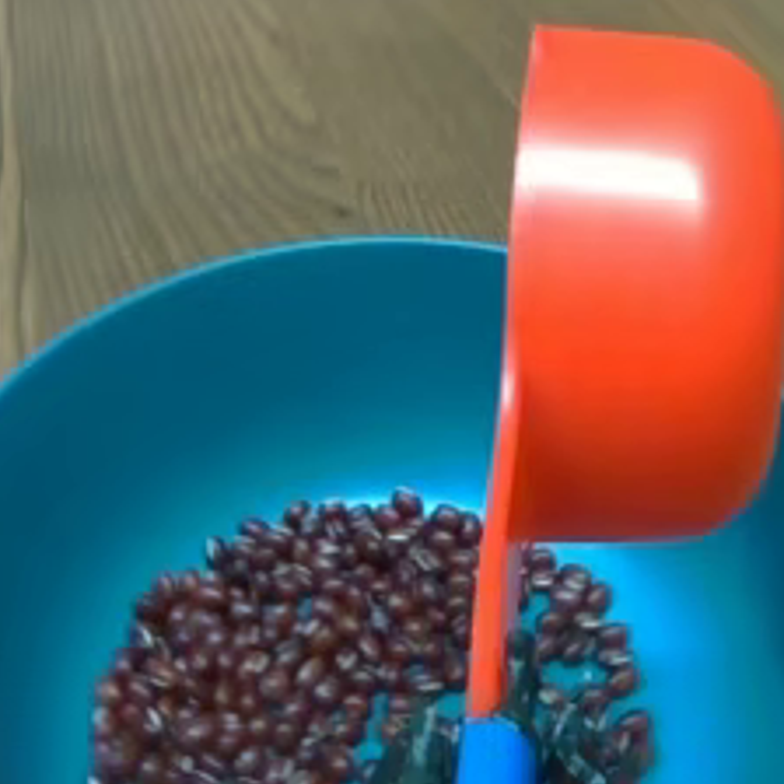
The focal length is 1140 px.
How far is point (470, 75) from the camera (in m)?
0.54
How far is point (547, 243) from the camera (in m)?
0.11
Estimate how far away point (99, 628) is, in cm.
23.8
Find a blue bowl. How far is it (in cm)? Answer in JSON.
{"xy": [281, 379], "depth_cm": 26.3}
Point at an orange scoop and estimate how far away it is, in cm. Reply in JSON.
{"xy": [649, 271], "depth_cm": 11.4}
